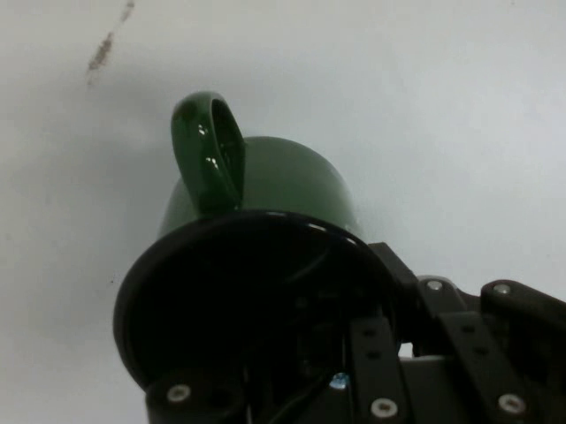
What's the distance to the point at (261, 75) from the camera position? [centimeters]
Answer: ~27 centimeters
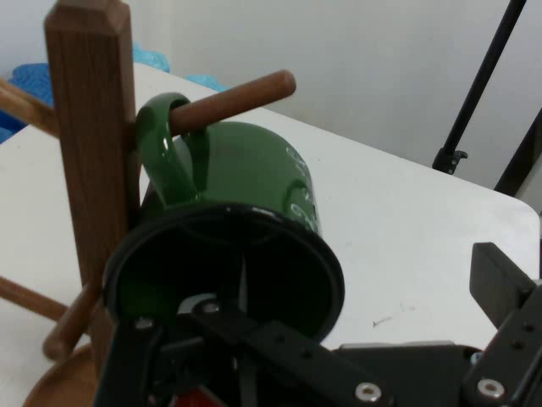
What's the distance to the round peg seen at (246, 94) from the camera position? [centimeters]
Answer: ~17 centimeters
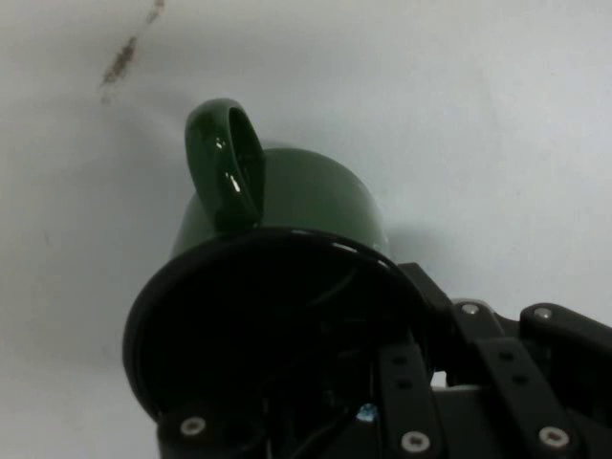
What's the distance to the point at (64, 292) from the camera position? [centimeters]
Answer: ~25 centimeters
